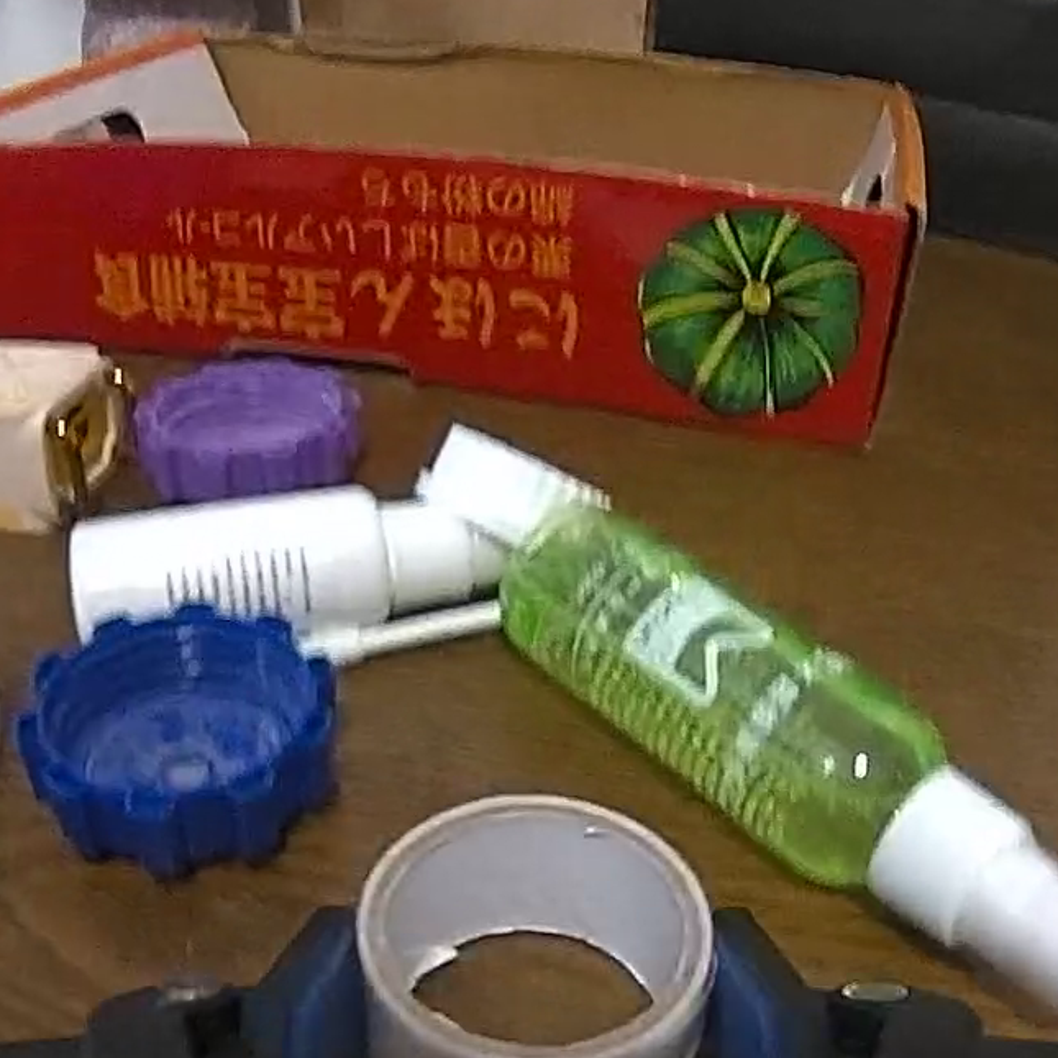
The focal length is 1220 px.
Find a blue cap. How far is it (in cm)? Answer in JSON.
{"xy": [171, 740], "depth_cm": 19.9}
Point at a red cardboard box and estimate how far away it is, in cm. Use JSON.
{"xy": [663, 237], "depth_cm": 30.1}
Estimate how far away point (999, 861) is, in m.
0.17
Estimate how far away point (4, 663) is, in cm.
23.3
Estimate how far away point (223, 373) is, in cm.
30.0
